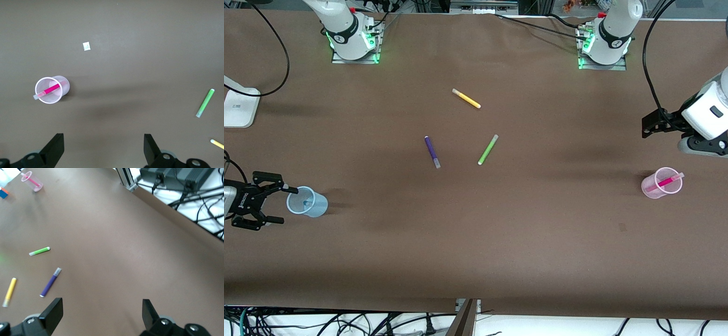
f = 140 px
Relative to the jaws, the side-to-side position of the cup at (63,91) is 16.3cm to the left.
In the end effector frame, the vertical misalignment between the approach axis and the small white scrap at (86,46) is 17.8cm up.
Laterally, the marker at (50,89) lies away from the gripper tips by 20.5cm to the left.
Judging by the wrist camera, the tool tip reaches alignment with the marker at (50,89) by moving up.
The lateral offset of the small white scrap at (86,46) from the gripper fingertips is 9.1cm to the left.
